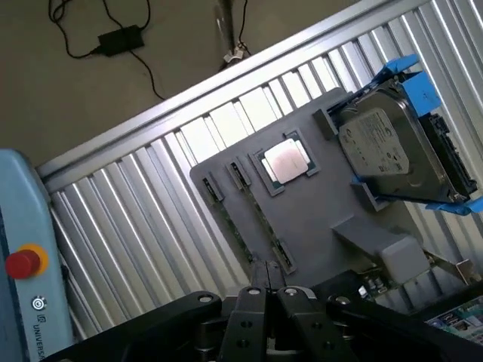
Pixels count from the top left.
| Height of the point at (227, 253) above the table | 0.0 cm |
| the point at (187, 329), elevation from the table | 26.5 cm |
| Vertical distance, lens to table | 35.9 cm |
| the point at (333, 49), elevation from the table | 0.0 cm |
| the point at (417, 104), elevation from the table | 16.2 cm |
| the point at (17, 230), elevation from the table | 4.4 cm |
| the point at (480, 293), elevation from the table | 2.2 cm |
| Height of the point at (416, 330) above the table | 27.7 cm |
